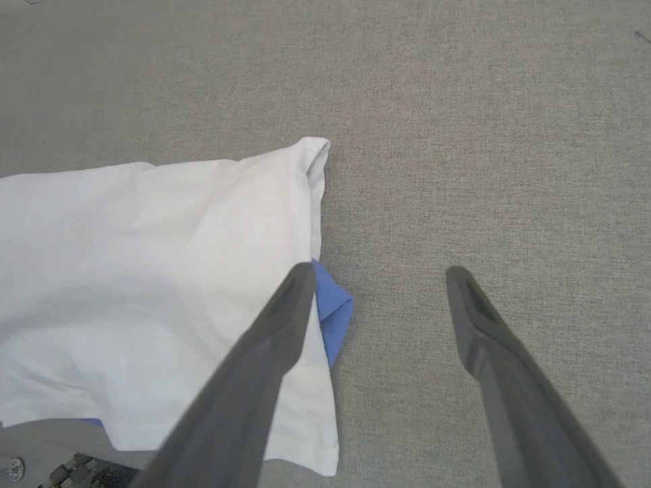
- range to the point at (456, 107): 20.5 centimetres
- range to the point at (594, 276): 16.2 centimetres
- range to the point at (142, 214): 23.4 centimetres
- range to the point at (623, 251): 15.9 centimetres
- range to the point at (583, 409): 15.1 centimetres
- range to the point at (540, 233): 17.3 centimetres
- the point at (378, 327) depth (from camera): 19.2 centimetres
